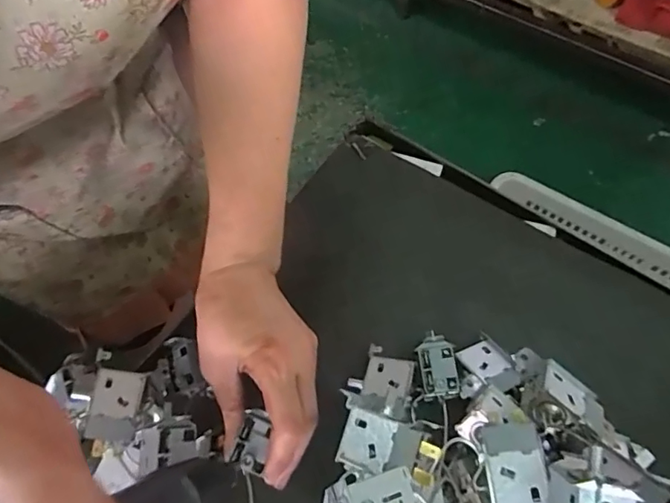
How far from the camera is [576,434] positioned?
31.9 cm

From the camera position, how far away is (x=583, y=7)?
1312 mm

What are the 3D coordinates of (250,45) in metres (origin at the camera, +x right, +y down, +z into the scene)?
(-0.053, -0.131, 0.323)

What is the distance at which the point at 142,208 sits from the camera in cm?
47.4

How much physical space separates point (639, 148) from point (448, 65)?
0.534 metres

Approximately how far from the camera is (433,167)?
47.9 cm

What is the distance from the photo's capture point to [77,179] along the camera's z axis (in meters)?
0.369

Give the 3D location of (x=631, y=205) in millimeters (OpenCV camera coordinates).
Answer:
(710, -111, 1250)

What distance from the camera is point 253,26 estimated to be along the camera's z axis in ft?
1.048

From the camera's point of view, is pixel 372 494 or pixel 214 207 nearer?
pixel 372 494

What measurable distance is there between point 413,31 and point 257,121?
1.310m

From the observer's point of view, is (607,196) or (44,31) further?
(607,196)

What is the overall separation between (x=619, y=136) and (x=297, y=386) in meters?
1.276

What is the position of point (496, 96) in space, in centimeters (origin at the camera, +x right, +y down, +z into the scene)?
(43.8, -42.2, 139.9)

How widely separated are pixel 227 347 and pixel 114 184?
18.7 centimetres

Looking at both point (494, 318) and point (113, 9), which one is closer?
point (113, 9)

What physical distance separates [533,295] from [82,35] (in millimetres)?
372

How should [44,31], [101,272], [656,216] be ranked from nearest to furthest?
1. [44,31]
2. [101,272]
3. [656,216]

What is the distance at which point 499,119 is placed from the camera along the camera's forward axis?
4.583ft

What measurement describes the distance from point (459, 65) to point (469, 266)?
113.6 centimetres

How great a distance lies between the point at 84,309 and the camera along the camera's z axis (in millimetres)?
548

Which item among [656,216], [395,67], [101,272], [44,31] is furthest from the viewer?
[395,67]

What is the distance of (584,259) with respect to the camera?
429 millimetres
